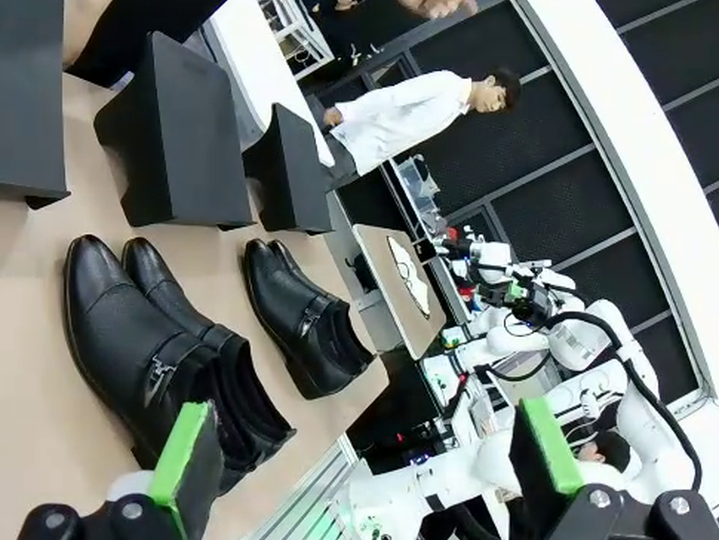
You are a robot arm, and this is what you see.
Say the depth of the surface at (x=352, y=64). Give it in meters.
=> About 4.38m
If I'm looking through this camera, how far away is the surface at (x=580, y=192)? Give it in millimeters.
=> About 3944mm
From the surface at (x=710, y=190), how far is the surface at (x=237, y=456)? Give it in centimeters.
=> About 414cm
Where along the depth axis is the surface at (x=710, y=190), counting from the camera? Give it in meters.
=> About 3.45m
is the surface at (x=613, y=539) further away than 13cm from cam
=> No
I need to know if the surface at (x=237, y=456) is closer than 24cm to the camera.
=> No
